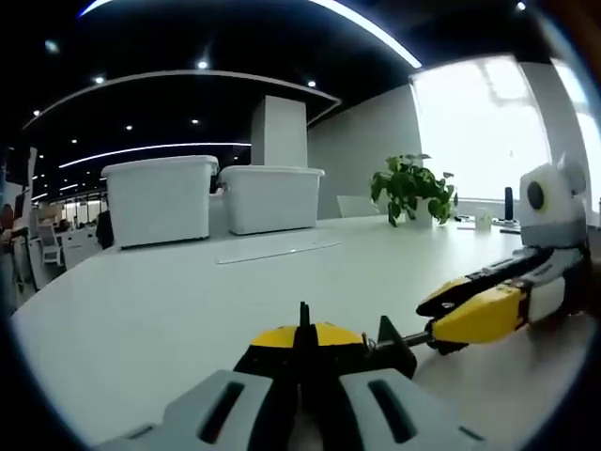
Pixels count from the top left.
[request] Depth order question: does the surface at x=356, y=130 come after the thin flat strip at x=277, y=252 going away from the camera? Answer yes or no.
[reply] Yes
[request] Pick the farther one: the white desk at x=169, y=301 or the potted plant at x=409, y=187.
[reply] The potted plant
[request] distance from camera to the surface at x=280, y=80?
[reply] Approximately 239.1 centimeters
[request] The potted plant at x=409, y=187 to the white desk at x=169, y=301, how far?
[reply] Approximately 82.9 centimeters
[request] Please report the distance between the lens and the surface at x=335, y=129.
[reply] Approximately 354.7 centimeters
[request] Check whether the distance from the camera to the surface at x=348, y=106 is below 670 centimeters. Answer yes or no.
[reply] Yes
